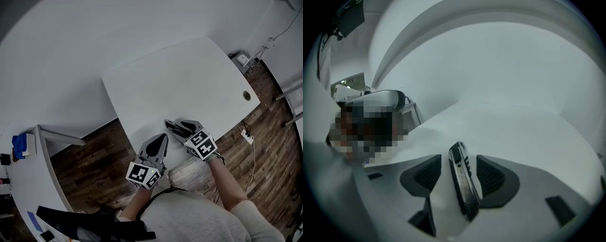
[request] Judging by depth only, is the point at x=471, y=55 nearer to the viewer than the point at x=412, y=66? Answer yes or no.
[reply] Yes.
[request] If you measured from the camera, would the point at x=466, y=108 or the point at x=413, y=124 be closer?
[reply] point at x=466, y=108
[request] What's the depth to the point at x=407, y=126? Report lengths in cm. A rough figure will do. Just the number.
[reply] 80
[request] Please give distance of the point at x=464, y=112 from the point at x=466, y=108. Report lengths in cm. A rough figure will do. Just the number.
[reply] 5
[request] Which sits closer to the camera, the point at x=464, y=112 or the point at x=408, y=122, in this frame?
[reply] point at x=464, y=112
